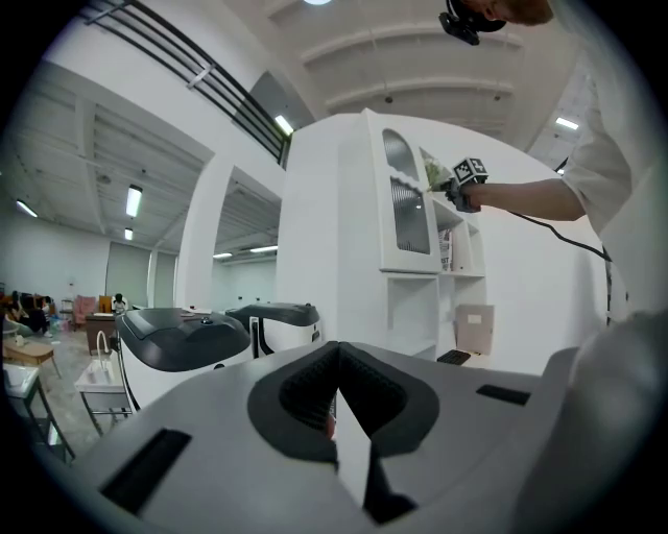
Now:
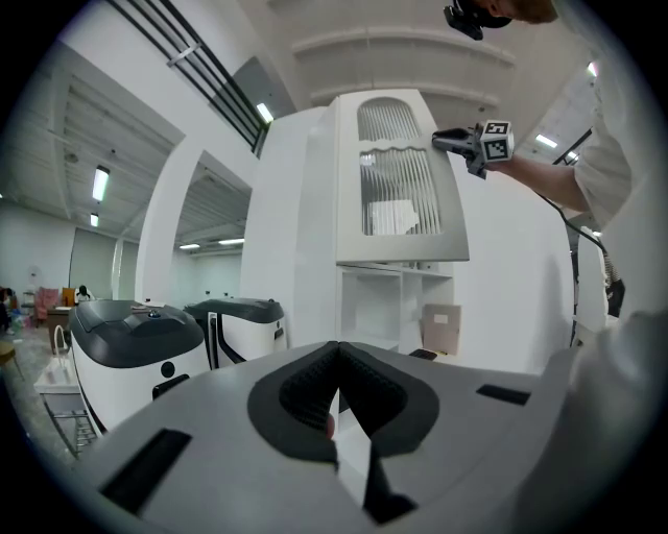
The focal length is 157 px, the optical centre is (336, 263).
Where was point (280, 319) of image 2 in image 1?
[316, 322]
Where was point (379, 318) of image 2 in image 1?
[417, 319]
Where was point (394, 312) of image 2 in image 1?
[431, 313]
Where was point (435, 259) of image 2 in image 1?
[467, 259]
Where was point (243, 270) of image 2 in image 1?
[278, 276]
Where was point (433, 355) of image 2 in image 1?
[467, 355]
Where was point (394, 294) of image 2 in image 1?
[431, 296]
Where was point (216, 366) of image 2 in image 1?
hidden
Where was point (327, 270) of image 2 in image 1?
[373, 276]
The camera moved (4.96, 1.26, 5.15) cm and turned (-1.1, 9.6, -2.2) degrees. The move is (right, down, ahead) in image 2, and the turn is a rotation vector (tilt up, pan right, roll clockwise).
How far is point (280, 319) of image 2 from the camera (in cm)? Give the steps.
Match in image 1: (316, 322)
Lens distortion: small
With the camera's turn undone = (316, 322) rotated by (1.1, -9.6, 2.2) degrees = (286, 319)
Disparity in x = 286 − 280 = 6 px, too small to triangulate
Depth by eye ≈ 111.7 cm
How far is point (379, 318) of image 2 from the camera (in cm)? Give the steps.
Match in image 1: (417, 319)
Lens distortion: too large to triangulate
Depth by eye ≈ 57.3 cm
